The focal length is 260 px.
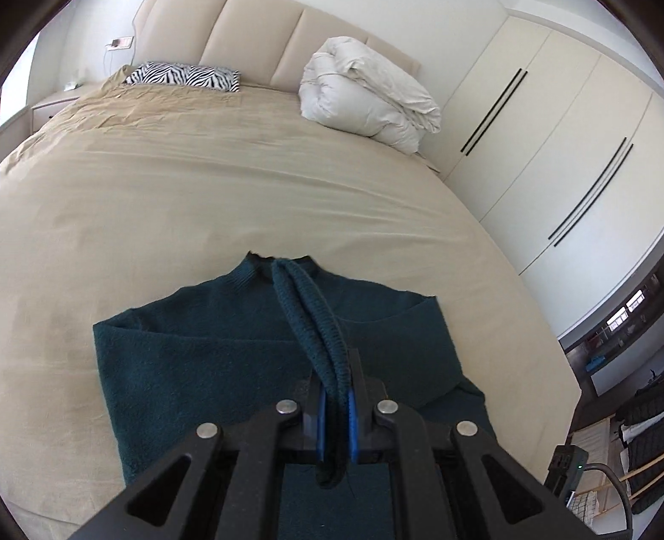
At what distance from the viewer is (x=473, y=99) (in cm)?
132.4

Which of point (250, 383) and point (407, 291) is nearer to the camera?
point (250, 383)

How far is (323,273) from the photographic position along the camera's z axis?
0.331 meters

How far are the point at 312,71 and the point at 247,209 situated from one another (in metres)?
1.044

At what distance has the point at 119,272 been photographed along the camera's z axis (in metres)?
0.208

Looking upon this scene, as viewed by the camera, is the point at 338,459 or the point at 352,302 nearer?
the point at 338,459

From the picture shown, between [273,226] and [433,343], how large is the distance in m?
0.282

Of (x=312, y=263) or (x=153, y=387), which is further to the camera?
(x=312, y=263)

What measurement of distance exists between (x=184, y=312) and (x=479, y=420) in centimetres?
38.6

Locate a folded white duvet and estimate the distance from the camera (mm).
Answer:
[368, 88], 801 mm

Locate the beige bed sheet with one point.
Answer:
[206, 186]

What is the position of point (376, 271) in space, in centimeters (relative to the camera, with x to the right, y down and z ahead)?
(6.8, 0.1, 39.9)

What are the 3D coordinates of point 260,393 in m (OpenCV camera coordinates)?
(-0.061, 0.104, 0.196)

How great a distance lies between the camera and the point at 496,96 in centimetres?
116.7

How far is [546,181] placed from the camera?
0.998 meters

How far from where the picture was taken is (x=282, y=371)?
220mm

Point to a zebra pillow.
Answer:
(184, 75)

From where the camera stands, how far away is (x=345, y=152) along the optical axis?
29.19 inches

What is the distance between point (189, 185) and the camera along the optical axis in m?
0.350

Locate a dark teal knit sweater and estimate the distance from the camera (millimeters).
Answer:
(214,368), 193 millimeters

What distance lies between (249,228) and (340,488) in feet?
1.073
